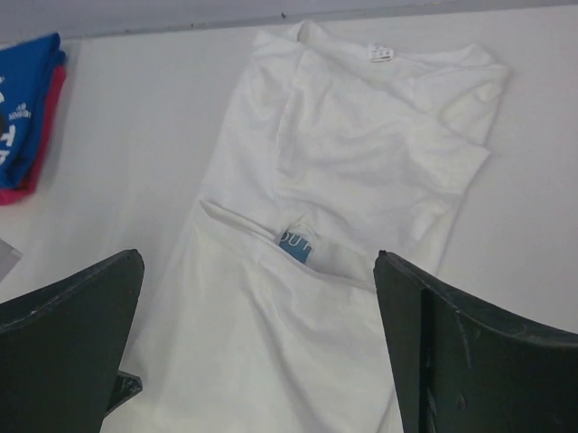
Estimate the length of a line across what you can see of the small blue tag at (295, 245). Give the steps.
Actual size ≈ 3.1 cm
Edge pixels: (281, 236), (309, 254)
Apparent size = √((309 - 281)² + (254 - 236)²) = 33 px
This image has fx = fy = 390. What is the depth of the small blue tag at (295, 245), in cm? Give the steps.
Depth = focal length × actual size / apparent size = 390 × 3.1 / 33 = 36.6 cm
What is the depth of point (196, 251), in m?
0.395
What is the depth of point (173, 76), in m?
0.469
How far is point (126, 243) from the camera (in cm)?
42.5
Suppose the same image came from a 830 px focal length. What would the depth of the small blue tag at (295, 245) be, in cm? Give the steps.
Depth = focal length × actual size / apparent size = 830 × 3.1 / 33 = 78.0 cm
